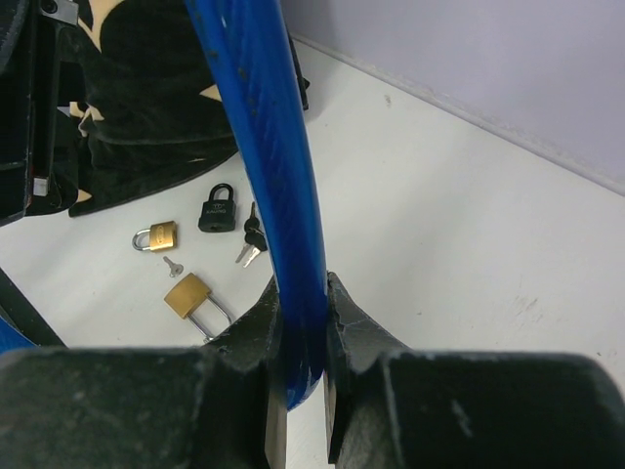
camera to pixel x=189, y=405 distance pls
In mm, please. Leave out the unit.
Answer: 33
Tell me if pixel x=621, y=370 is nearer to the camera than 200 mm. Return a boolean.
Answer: False
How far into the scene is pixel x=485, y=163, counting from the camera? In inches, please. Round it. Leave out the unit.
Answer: 25
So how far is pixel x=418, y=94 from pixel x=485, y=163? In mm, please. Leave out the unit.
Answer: 181
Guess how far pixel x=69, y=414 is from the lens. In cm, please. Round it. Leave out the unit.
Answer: 3
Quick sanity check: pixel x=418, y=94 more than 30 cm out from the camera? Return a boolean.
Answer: True
